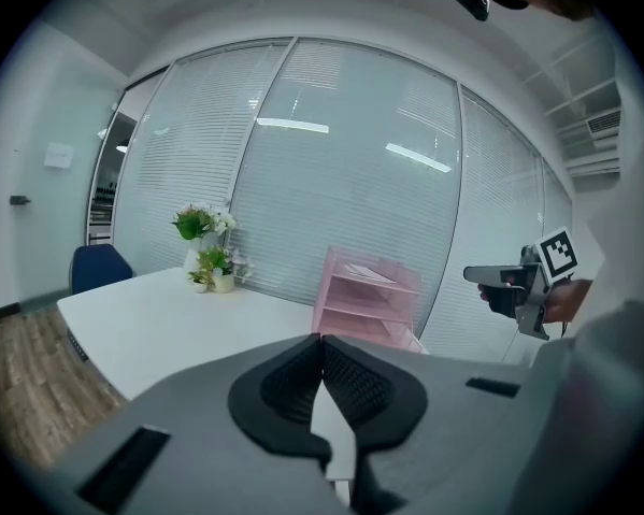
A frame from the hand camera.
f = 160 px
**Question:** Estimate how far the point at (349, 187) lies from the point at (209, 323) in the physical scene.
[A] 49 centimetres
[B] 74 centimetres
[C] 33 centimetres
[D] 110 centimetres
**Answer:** B

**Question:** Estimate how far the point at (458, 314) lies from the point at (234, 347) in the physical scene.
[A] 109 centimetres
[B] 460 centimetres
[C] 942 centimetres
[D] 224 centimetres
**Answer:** A

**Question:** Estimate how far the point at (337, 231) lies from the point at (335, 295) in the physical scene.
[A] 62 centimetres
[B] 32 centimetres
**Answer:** B

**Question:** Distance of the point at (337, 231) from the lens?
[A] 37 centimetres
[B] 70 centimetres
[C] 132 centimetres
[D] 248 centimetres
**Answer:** B

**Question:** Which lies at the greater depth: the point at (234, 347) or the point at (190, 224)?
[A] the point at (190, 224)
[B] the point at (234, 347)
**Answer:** A

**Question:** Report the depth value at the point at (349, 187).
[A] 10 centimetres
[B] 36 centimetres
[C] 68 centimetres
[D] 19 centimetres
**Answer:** C

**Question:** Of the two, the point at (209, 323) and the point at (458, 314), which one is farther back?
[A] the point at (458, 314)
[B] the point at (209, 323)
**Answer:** A

